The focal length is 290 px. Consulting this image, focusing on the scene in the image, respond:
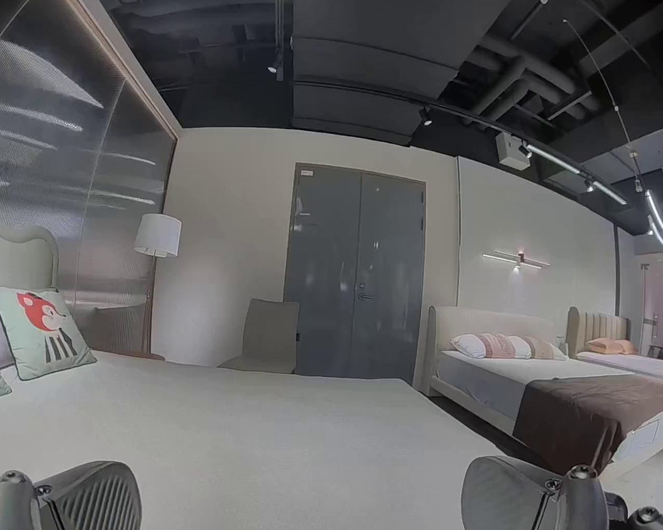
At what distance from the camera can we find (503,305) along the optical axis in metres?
3.149

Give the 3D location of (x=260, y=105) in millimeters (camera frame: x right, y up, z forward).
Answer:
(-776, 1893, 3103)

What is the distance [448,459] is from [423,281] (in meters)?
2.657

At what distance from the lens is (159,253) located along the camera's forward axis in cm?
212.3

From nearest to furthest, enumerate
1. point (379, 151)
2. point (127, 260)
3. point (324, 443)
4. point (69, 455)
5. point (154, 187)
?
point (69, 455)
point (324, 443)
point (127, 260)
point (154, 187)
point (379, 151)

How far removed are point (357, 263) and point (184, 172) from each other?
2.100 metres

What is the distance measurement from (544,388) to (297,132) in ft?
10.547

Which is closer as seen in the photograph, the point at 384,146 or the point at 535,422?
the point at 535,422

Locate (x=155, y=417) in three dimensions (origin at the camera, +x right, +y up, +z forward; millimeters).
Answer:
(-451, -376, 589)

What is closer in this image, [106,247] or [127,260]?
[106,247]

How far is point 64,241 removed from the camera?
1339 millimetres

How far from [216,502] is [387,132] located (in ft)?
11.149

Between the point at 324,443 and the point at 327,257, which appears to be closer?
the point at 324,443

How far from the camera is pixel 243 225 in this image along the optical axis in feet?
9.439

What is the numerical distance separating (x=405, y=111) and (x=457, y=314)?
2.107 m

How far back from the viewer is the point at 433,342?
282.9 centimetres

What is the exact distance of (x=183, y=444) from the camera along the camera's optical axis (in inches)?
19.30

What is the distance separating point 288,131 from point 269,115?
0.314 meters

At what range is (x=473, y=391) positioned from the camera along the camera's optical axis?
2003mm

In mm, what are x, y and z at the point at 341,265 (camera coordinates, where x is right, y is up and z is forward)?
(102, -3, 2978)

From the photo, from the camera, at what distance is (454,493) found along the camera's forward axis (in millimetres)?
400

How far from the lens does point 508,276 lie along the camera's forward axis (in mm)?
3215

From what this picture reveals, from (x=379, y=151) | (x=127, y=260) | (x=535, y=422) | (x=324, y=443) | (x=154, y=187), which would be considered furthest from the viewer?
(x=379, y=151)
